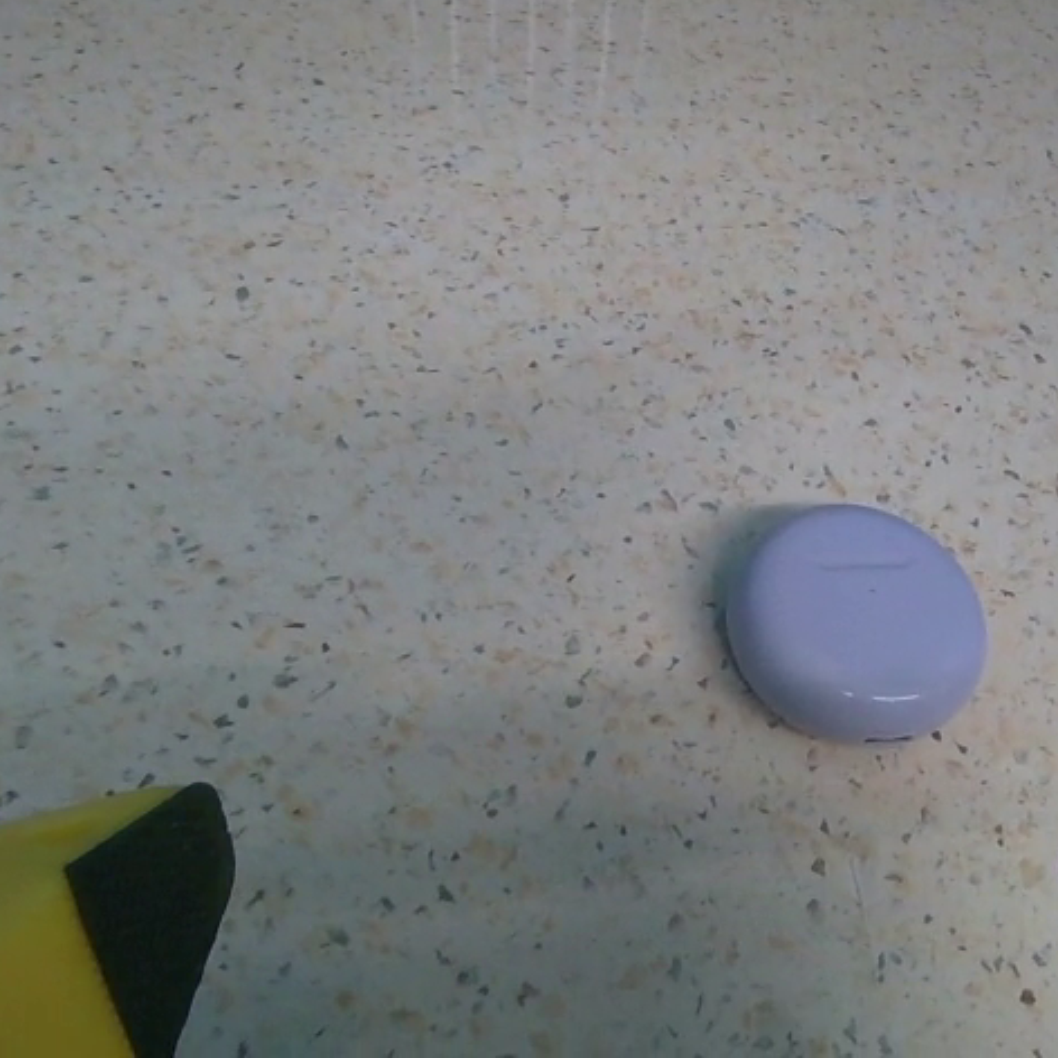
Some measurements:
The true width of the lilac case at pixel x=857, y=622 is 5 cm.
